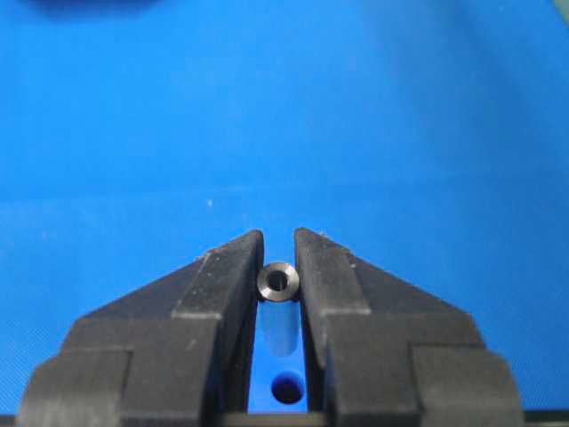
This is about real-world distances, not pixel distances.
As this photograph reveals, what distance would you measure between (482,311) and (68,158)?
0.805ft

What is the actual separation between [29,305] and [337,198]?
172mm

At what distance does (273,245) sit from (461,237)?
10.5 centimetres

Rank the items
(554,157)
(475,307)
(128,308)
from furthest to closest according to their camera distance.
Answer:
(554,157) → (475,307) → (128,308)

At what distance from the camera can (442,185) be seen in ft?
1.121

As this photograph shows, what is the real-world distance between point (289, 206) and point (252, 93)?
0.093 m

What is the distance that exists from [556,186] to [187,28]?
0.267m

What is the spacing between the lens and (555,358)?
0.926 feet

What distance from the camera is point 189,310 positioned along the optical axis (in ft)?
0.290

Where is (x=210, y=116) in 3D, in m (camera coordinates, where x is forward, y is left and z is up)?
(0.363, 0.044, 0.066)

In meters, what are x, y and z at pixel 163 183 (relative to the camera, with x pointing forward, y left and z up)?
(0.331, 0.067, 0.022)

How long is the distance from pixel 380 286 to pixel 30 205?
0.875 ft

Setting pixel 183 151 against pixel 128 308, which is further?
pixel 183 151

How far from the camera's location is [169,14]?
1.371 ft

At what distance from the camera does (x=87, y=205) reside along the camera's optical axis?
0.319m

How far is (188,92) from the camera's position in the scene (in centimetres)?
37.4

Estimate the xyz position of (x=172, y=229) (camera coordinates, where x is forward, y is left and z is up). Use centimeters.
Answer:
(31.3, 5.9, -0.4)

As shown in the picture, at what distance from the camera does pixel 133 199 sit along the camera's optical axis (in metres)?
0.323

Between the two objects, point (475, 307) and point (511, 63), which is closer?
point (475, 307)

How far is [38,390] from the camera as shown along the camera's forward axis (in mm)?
71

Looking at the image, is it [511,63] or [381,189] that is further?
[511,63]

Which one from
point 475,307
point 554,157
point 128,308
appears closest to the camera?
point 128,308

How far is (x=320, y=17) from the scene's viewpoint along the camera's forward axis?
0.425 meters
